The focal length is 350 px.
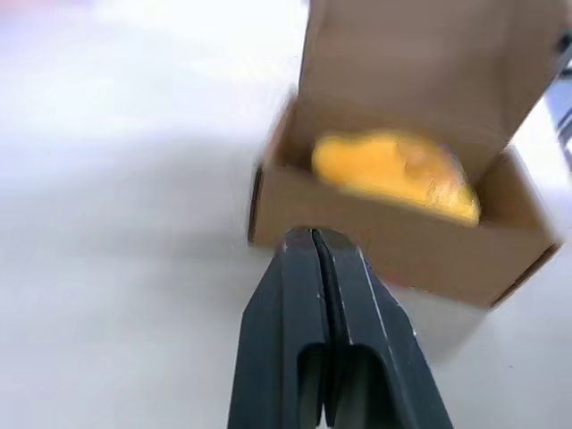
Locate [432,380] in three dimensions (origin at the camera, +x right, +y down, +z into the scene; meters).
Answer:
(0.025, 0.028, 0.057)

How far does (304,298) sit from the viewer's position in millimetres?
62

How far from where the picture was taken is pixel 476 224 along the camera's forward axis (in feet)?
0.592

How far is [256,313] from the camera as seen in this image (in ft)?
0.209

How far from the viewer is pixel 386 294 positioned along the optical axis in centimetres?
6.5

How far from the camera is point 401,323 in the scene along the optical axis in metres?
0.061

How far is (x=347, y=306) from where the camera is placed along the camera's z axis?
61mm

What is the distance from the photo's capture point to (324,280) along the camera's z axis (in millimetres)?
68

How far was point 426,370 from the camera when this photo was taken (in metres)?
0.058

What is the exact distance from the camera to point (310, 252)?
73 mm
